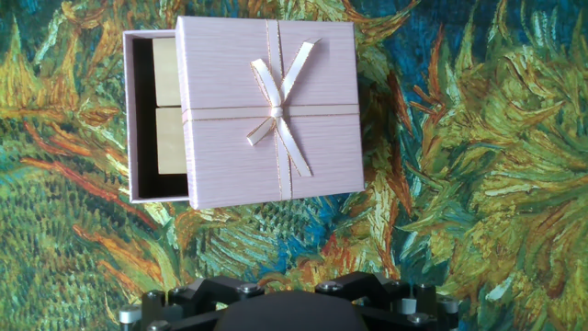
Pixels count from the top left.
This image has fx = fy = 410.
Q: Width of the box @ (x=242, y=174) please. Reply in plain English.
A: The breadth of the box @ (x=242, y=174) is about 7.8 inches.
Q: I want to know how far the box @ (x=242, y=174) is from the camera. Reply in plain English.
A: The z-distance from the camera to the box @ (x=242, y=174) is 13.1 inches.
